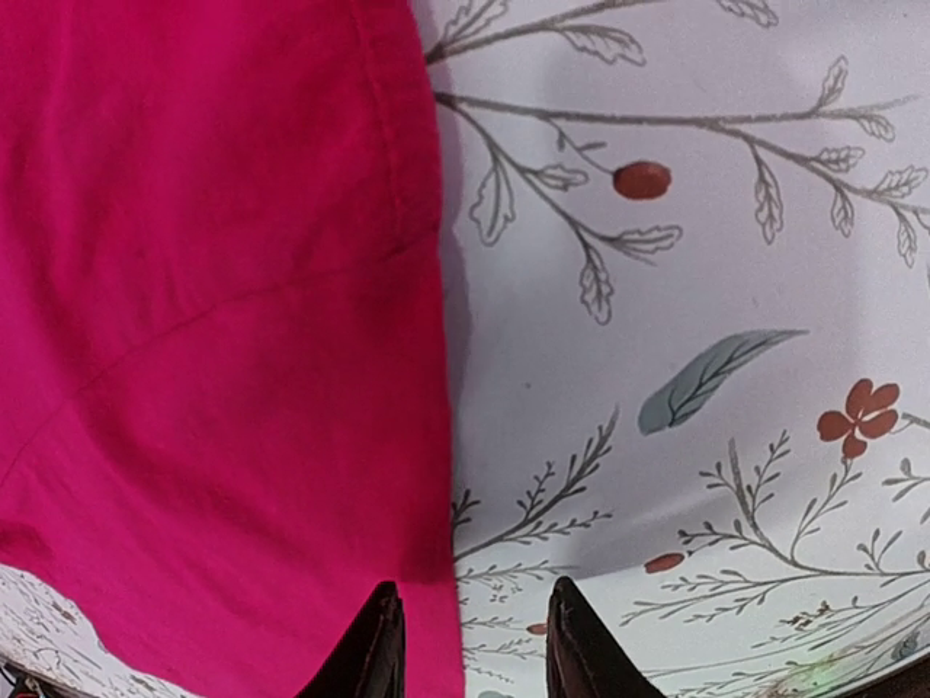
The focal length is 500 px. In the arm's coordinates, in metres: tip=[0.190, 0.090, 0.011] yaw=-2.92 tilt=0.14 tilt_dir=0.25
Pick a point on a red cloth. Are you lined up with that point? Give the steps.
Red cloth: pixel (224, 407)
Spot straight below the gripper: (478, 571)
Offset right in the image ≈ -0.047 m
Offset up in the image ≈ 0.041 m
Image right, in the arm's axes = (cos(yaw), sin(yaw)) = (cos(-2.92), sin(-2.92)) = (-0.976, -0.220)
Image up, in the arm's axes = (-sin(yaw), cos(yaw)) = (0.220, -0.976)
Move = offset right × image right + offset up × image up = -0.047 × (-0.976, -0.220) + 0.041 × (0.220, -0.976) = (0.055, -0.030) m
Target = tip + move = (0.190, 0.090) + (0.055, -0.030) = (0.245, 0.060) m
Distance to move = √(0.055² + (-0.030)²) = 0.063 m
Lined up (within 0.02 m)? 0.063 ≥ 0.02, so no
